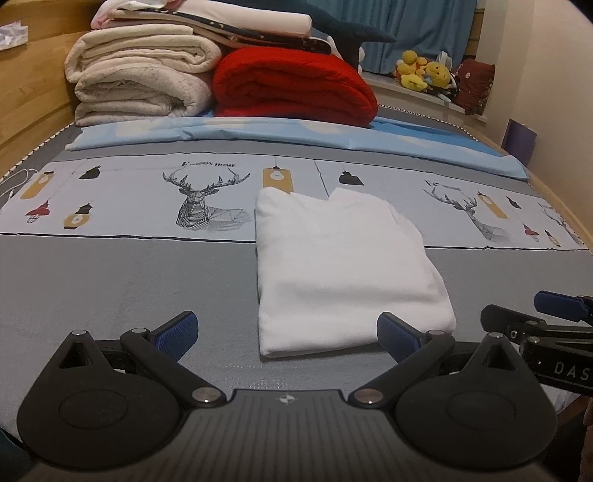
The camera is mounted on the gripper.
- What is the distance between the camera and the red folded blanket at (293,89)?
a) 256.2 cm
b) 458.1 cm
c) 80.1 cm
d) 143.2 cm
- c) 80.1 cm
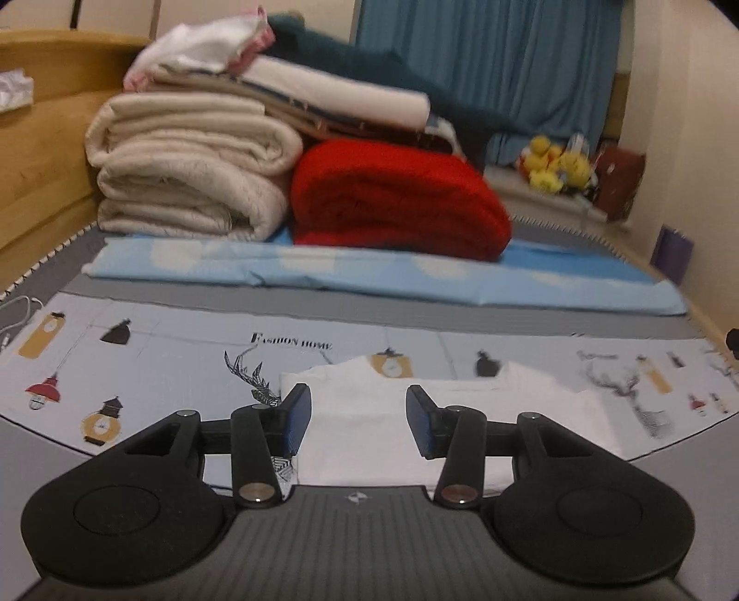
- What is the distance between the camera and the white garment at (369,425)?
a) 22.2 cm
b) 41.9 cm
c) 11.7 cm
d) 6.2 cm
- b) 41.9 cm
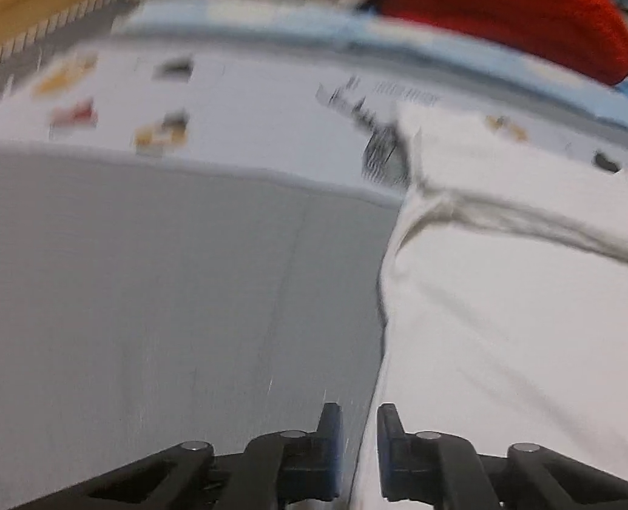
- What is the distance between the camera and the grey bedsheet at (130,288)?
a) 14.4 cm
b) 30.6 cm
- b) 30.6 cm
